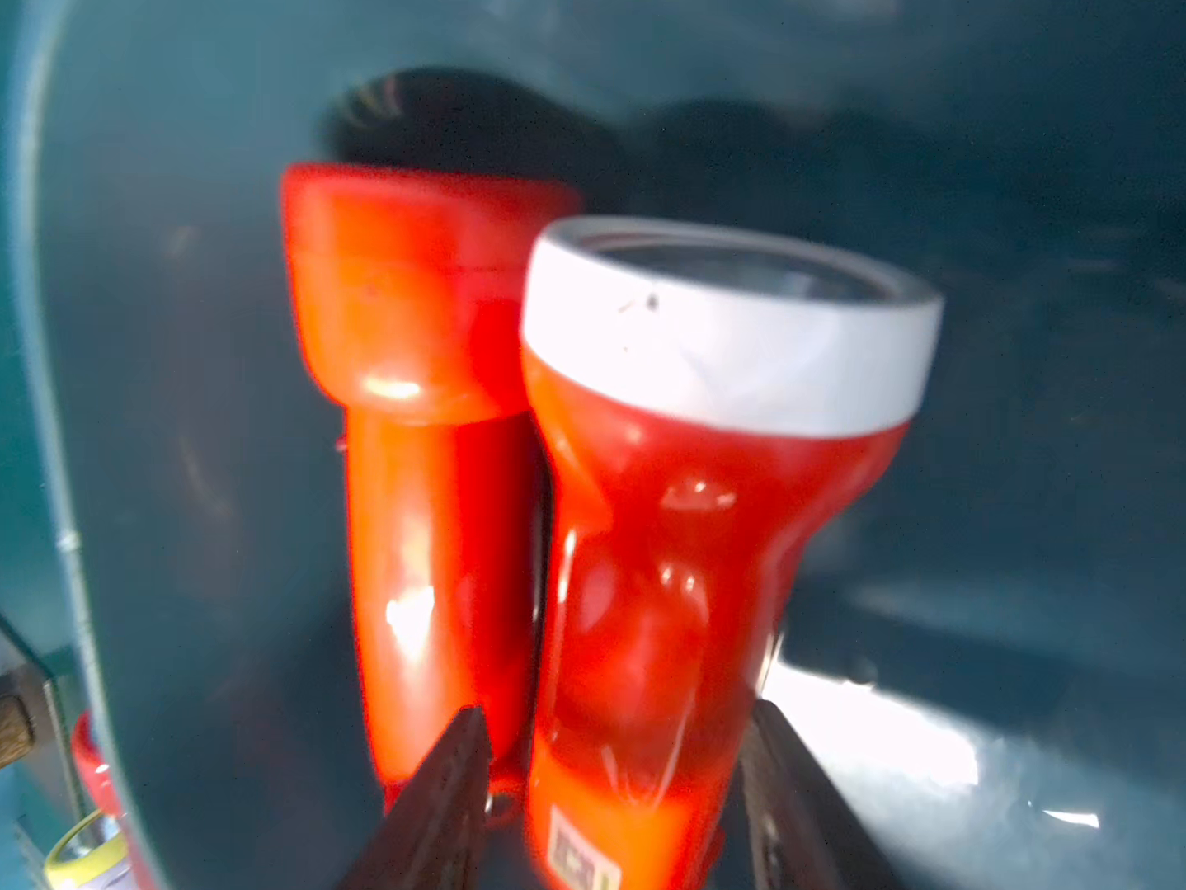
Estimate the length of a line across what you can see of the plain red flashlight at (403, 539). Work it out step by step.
Physical size ≈ 10.1 cm
Opposite edges: (385, 799), (429, 173)
Apparent size = √((429 − 385)² + (799 − 173)²) = 628 px
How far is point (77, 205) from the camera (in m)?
0.07
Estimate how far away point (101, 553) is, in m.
0.09
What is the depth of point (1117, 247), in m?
0.07
